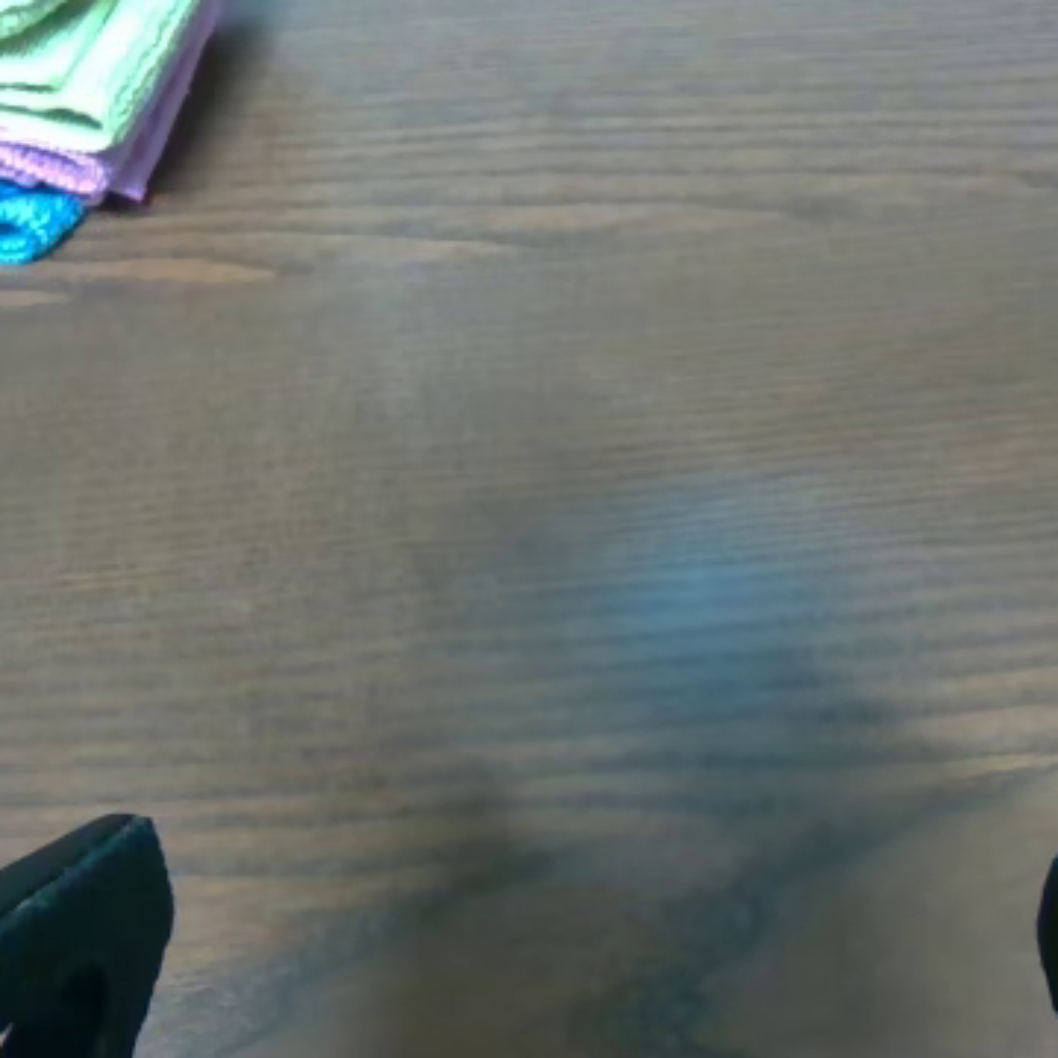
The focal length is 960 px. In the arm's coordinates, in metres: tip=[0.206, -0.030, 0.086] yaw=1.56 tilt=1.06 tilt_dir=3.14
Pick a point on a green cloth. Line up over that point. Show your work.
Green cloth: at (57, 83)
Where the gripper would land: (592, 1014)
Error right in the image ≈ -0.147 m
Error up in the image ≈ 0.218 m
Image right, in the arm's axes = (cos(yaw), sin(yaw)) = (cos(1.56), sin(1.56)) = (0.011, 1.000)
Image up, in the arm's axes = (-sin(yaw), cos(yaw)) = (-1.000, 0.011)
Move = error right * image right + error up * image up = -0.147 * (0.011, 1.000) + 0.218 * (-1.000, 0.011) = (-0.220, -0.145) m
Target = tip + move = (0.206, -0.030) + (-0.220, -0.145) = (-0.014, -0.175) m
Distance to move = sqrt((-0.220)^2 + (-0.145)^2) = 0.263 m
Lined up before moving (within 0.02 m)? 0.263 >= 0.02, so no
